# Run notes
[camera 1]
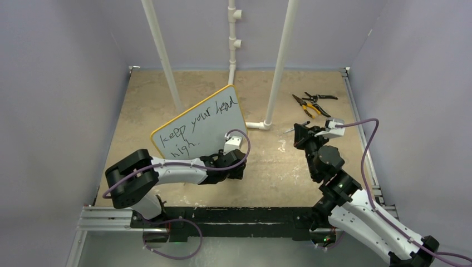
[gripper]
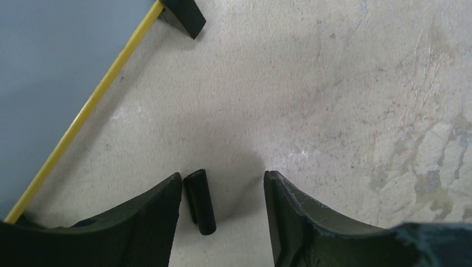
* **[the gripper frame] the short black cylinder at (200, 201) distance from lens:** 5.9 inches
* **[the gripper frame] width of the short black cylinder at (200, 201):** 0.6 inches
